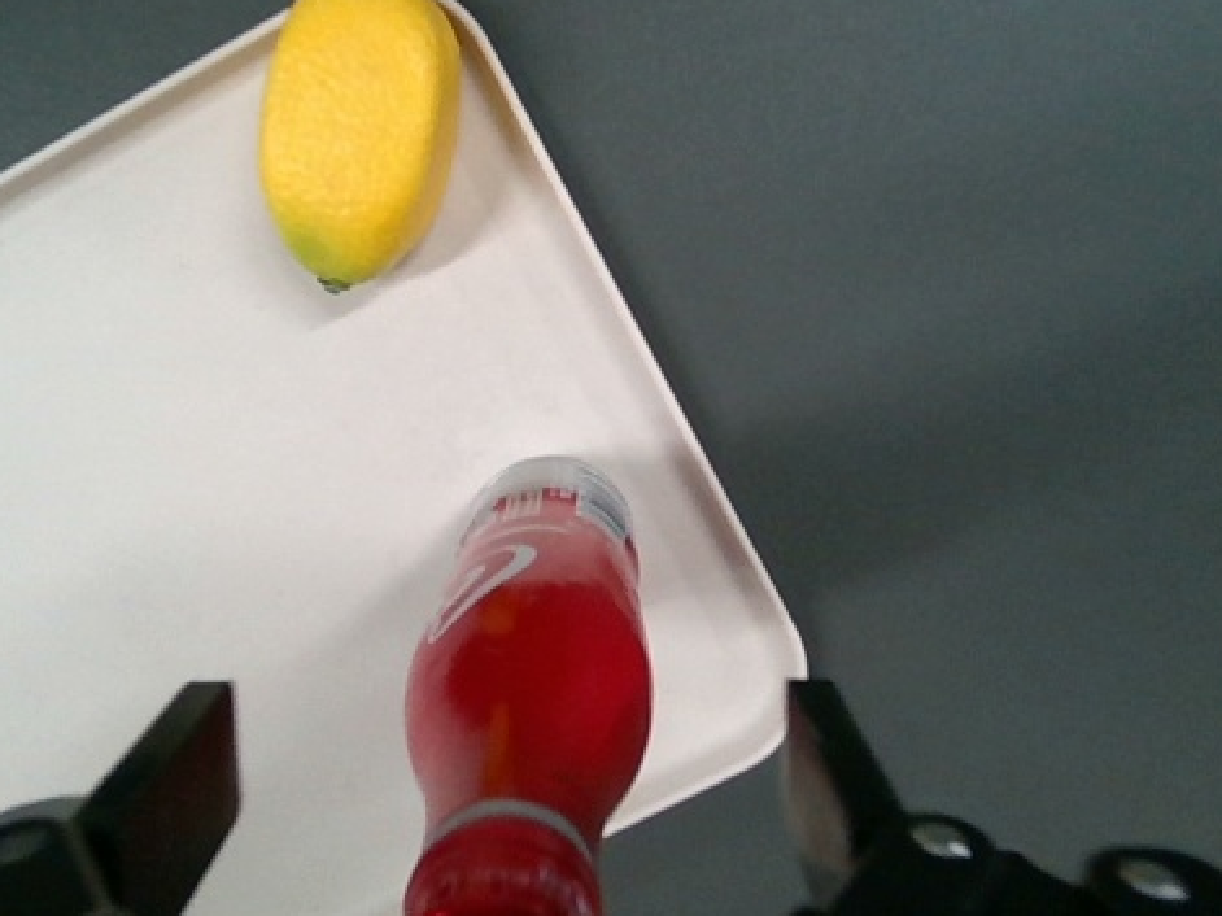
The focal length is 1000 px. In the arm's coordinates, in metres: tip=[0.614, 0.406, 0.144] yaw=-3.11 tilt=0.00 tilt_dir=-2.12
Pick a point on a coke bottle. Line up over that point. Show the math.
Coke bottle: pixel (527, 675)
Spot straight below the gripper: (502, 681)
Error right in the picture ≈ 0.004 m
Error up in the picture ≈ -0.001 m
Picture right, in the arm's axes = (cos(yaw), sin(yaw)) = (cos(-3.11), sin(-3.11)) = (-1.000, -0.032)
Picture up, in the arm's axes = (-sin(yaw), cos(yaw)) = (0.032, -1.000)
Move = error right × picture right + error up × picture up = 0.004 × (-1.000, -0.032) + (-0.001) × (0.032, -1.000) = (-0.004, 0.001) m
Goal = tip + move = (0.614, 0.406) + (-0.004, 0.001) = (0.610, 0.407) m
Length of the move = √((-0.004)² + 0.001²) = 0.004 m
Lined up before moving (within 0.02 m)? 0.004 < 0.02, so yes
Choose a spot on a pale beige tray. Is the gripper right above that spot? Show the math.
Pale beige tray: pixel (35, 468)
Spot straight below the gripper: (502, 681)
Error right in the picture ≈ -0.150 m
Error up in the picture ≈ 0.006 m
Picture right, in the arm's axes = (cos(yaw), sin(yaw)) = (cos(-3.11), sin(-3.11)) = (-1.000, -0.032)
Picture up, in the arm's axes = (-sin(yaw), cos(yaw)) = (0.032, -1.000)
Move = error right × picture right + error up × picture up = -0.150 × (-1.000, -0.032) + 0.006 × (0.032, -1.000) = (0.150, -0.001) m
Goal = tip + move = (0.614, 0.406) + (0.150, -0.001) = (0.764, 0.405) m
Length of the move = √(0.150² + (-0.001)²) = 0.150 m
Lined up (within 0.02 m)? 0.150 ≥ 0.02, so no
